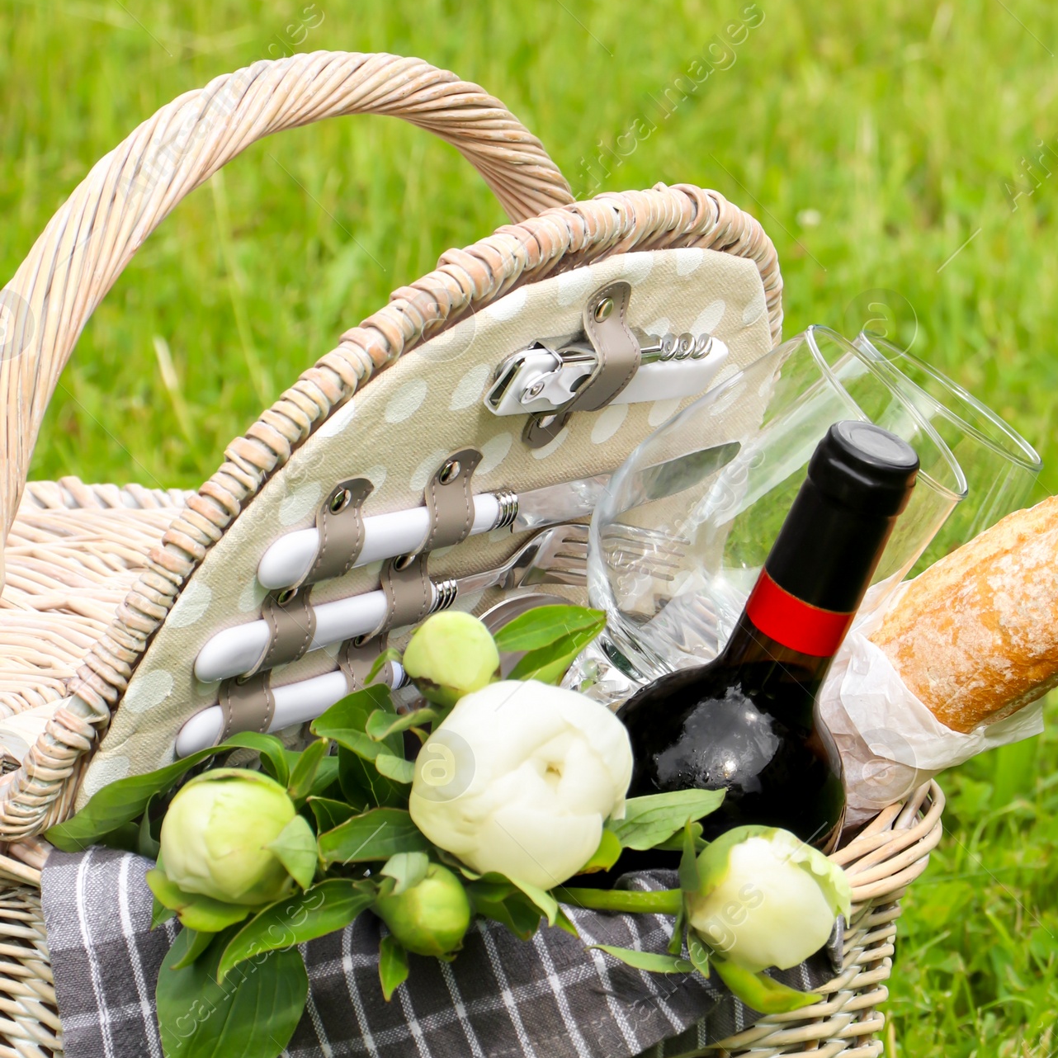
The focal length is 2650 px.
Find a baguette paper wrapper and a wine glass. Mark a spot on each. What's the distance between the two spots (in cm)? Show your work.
Baguette paper wrapper: at (897, 722), depth ~ 108.9 cm
Wine glass: at (741, 501), depth ~ 113.4 cm
Difference across the image ~ 11.1 cm
Depth difference = 113.4 - 108.9 = 4.5 cm
Total distance = sqrt(difference across the image**2 + depth difference**2) = sqrt(11.1**2 + 4.5**2) = 12.0 cm
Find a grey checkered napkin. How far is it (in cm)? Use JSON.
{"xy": [356, 1027], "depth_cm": 98.4}
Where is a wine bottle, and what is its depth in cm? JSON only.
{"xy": [782, 655], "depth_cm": 100.7}
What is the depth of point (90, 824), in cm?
99.5
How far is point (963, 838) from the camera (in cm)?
150.6
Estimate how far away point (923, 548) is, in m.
1.142
